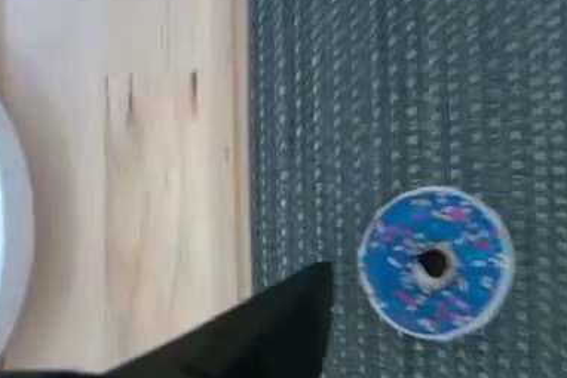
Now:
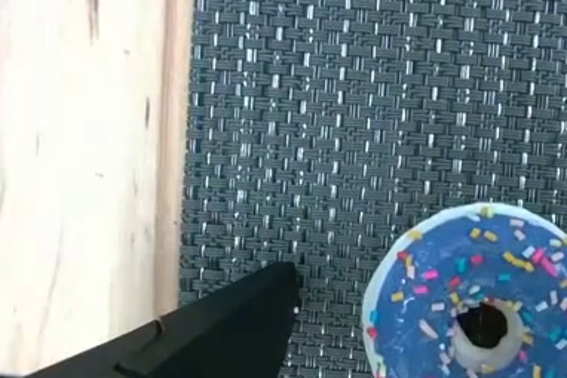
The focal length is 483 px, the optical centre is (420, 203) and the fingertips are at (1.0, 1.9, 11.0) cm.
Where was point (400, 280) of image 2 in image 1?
[375, 234]
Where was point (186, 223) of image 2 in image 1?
[253, 222]
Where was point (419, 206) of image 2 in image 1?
[391, 196]
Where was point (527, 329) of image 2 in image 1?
[457, 259]
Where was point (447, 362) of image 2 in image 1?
[408, 282]
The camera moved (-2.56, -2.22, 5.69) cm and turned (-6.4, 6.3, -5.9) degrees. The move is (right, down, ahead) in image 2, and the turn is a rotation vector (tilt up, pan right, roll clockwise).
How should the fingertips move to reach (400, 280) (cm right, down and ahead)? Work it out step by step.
Match in image 1: (375, 234)
Lens distortion: small
Without the rotation = (375, 234) rotated by (6.4, -6.3, 5.9) degrees = (321, 172)
Parallax in y = 172 − 280 = -108 px
Pixels from centre = 172 − 203 = -31 px
Depth = (focal length × move down − pixels from centre × move ahead) ÷ parallax = (483 × (-2.22) − (-31) × 5.69) ÷ (-108) = (-1072.26 − (-176.39)) ÷ (-108) = -895.87 ÷ (-108) = 8.3 cm
Right of the camera = (x − centre x) × depth ÷ focal length = (400 − 420) × 8.3 ÷ 483 = -0.3 cm
Down from the camera = (y − centre y) × depth ÷ focal length = (280 − 203) × 8.3 ÷ 483 = 1.3 cm
Offset = (right, down, depth) − fingertips = (-0.3, 1.3, 8.3) − (1.0, 1.9, 11.0) = (-1.3, -0.6, -2.7) cm
Would closing now pinch that exact spot? maybe
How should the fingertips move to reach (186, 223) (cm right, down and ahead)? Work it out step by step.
Match in image 1: (253, 222)
Lens distortion: small
Without the rotation = (253, 222) rotated by (6.4, -6.3, 5.9) degrees = (192, 147)
Parallax in y = 147 − 223 = -76 px
Pixels from centre = 147 − 203 = -56 px
Depth = (focal length × move down − pixels from centre × move ahead) ÷ parallax = (483 × (-2.22) − (-56) × 5.69) ÷ (-76) = (-1072.26 − (-318.64)) ÷ (-76) = -753.62 ÷ (-76) = 9.9 cm
Right of the camera = (x − centre x) × depth ÷ focal length = (186 − 420) × 9.9 ÷ 483 = -4.8 cm
Down from the camera = (y − centre y) × depth ÷ focal length = (223 − 203) × 9.9 ÷ 483 = 0.4 cm
Offset = (right, down, depth) − fingertips = (-4.8, 0.4, 9.9) − (1.0, 1.9, 11.0) = (-5.8, -1.5, -1.1) cm
Would closing now pinch that exact spot? no
